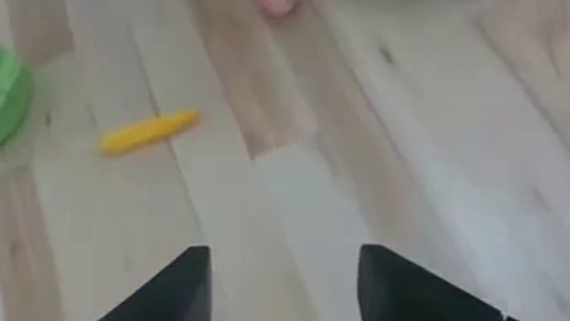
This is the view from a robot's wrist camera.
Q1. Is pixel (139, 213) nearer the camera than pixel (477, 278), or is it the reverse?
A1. pixel (477, 278)

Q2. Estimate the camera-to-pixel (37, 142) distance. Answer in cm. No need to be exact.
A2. 38 centimeters

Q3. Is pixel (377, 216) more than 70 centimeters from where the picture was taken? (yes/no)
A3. no

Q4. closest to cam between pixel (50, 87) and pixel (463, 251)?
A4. pixel (463, 251)

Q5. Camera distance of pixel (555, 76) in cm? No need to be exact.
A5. 33 centimeters

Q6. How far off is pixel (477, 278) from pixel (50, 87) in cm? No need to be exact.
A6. 31 centimeters

